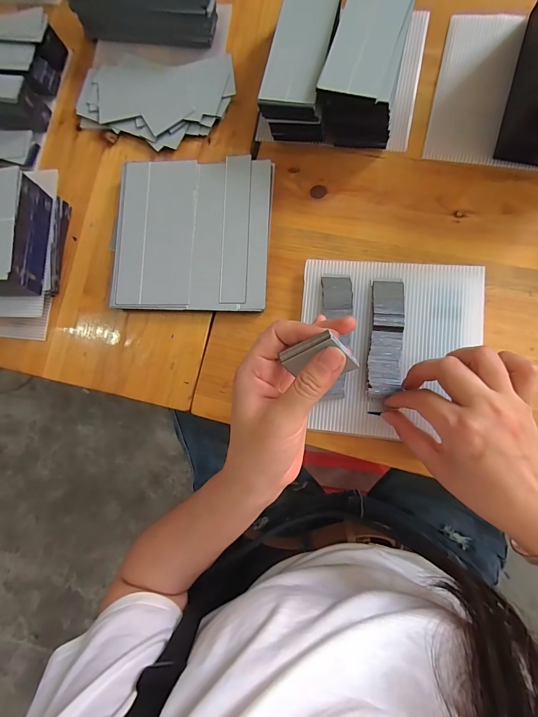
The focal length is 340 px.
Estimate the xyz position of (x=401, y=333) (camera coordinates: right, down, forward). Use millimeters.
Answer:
(119, -23, 306)

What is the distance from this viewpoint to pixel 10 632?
1.12 meters

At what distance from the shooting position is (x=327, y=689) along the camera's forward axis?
20.6cm

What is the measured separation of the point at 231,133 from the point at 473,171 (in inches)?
9.86

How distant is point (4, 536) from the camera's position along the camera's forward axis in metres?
1.17

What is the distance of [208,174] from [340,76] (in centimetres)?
14.7

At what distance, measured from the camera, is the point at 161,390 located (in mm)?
344

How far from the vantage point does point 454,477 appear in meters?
0.24

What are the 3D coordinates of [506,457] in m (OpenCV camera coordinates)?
(0.151, 0.063, 0.217)

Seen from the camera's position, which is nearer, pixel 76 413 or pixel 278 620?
pixel 278 620

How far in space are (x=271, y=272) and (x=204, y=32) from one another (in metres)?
0.27

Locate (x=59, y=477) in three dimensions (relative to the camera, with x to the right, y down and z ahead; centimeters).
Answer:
(-71.3, 40.7, 116.0)

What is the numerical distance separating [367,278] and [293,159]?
0.15m

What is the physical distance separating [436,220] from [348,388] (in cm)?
18.9

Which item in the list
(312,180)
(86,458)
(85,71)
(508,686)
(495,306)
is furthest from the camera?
(86,458)

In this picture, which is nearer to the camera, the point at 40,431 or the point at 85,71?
the point at 85,71

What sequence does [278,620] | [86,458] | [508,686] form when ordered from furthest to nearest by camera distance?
[86,458] → [278,620] → [508,686]

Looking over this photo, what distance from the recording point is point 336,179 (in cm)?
35.0

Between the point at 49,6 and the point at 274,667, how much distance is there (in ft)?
2.31

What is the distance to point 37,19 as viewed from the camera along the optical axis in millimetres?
359

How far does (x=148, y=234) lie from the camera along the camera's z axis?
35.1cm

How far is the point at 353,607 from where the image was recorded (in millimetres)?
255

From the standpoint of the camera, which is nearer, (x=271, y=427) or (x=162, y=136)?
(x=271, y=427)
